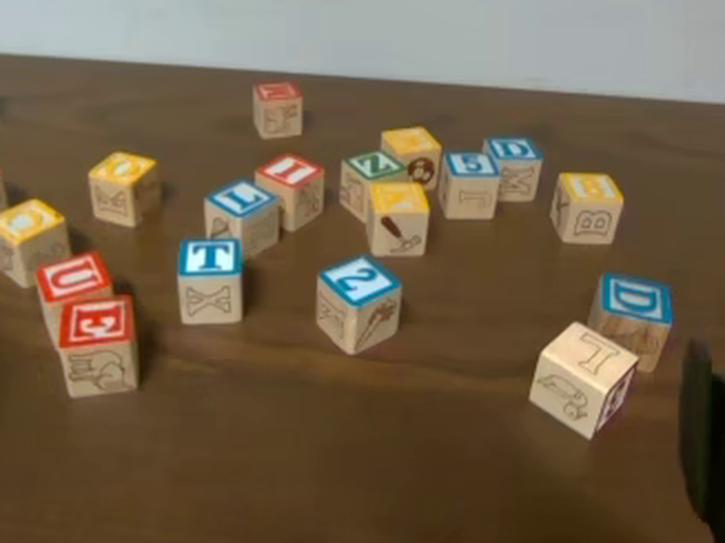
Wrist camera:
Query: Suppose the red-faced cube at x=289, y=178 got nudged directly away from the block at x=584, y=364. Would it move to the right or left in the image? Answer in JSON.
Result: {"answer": "left"}
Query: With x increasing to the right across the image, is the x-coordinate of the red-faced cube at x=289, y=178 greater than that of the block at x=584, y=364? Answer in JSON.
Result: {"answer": "no"}
